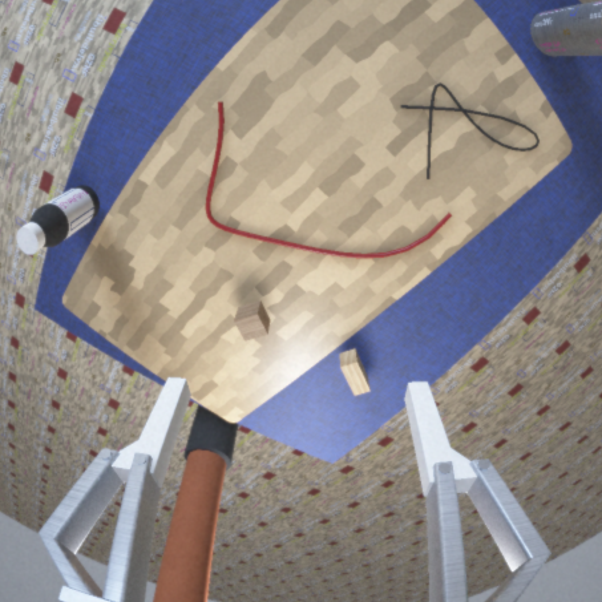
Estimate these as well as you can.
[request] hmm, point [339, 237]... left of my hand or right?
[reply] Should be right.
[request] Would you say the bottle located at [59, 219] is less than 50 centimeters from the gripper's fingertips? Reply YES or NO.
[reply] YES
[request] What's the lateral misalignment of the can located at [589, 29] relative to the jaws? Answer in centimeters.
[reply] From here, 24.0 centimeters right.
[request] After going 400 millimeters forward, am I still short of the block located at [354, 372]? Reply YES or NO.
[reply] NO
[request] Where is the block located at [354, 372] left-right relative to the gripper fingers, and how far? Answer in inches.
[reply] Something like 2.2 inches right.
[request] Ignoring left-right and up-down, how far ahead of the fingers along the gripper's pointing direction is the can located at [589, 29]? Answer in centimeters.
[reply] The can located at [589, 29] is 18.6 centimeters ahead.
